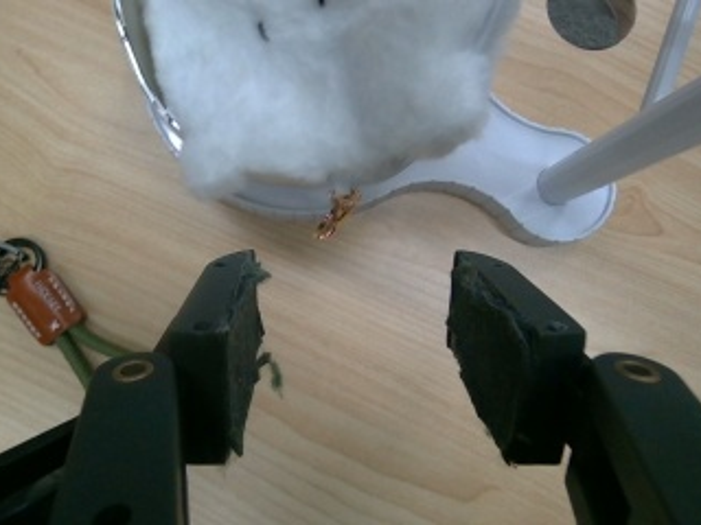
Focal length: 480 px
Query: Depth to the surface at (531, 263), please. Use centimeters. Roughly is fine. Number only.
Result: 25
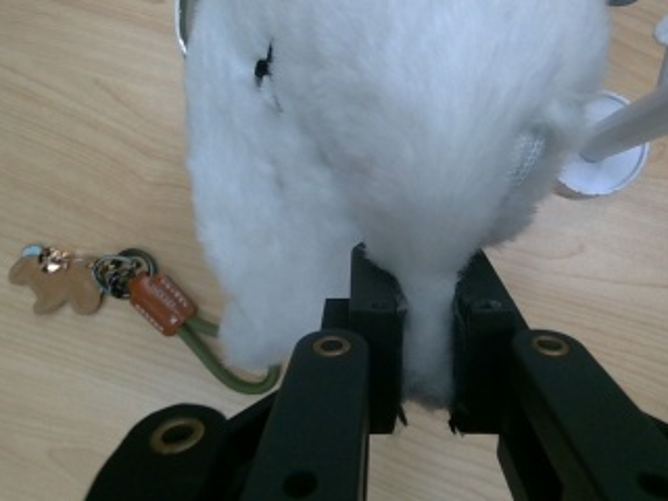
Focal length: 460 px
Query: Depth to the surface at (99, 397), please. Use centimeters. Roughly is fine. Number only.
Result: 29
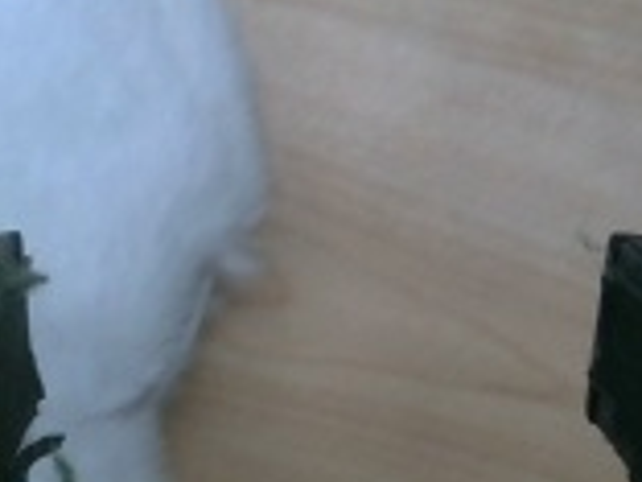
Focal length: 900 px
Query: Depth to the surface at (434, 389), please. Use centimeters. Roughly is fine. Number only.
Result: 15
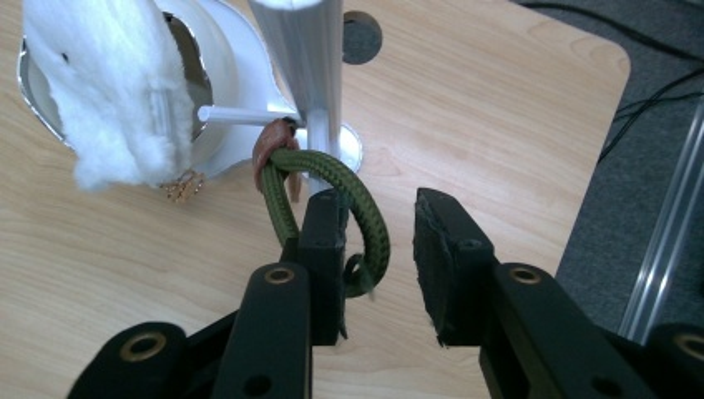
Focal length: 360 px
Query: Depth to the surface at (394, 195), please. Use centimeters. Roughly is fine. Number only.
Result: 33
